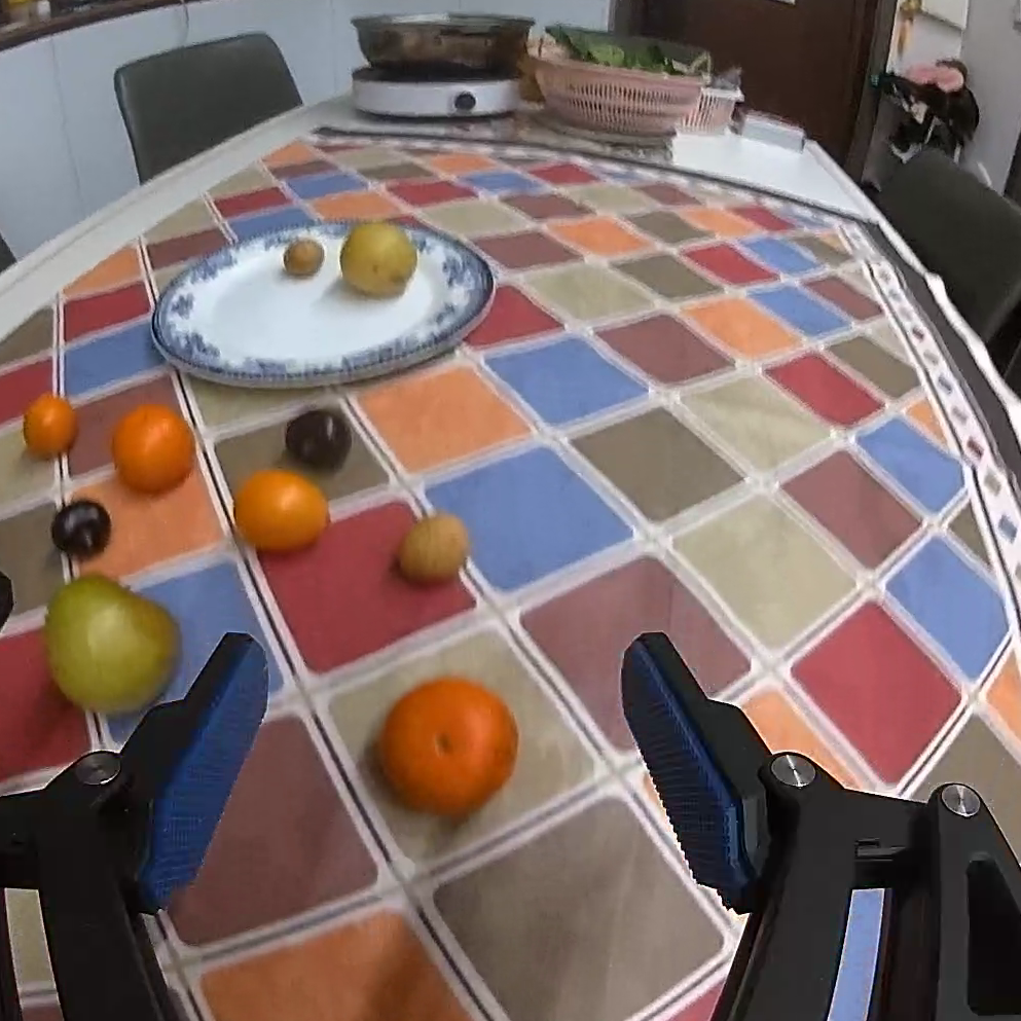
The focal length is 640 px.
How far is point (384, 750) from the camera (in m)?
0.17
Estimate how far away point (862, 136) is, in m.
1.64
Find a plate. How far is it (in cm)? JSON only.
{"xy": [238, 321], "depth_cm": 37.6}
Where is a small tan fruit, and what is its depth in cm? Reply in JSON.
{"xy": [432, 553], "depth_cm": 22.9}
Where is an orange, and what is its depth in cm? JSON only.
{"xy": [448, 739], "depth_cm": 16.3}
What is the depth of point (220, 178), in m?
0.61
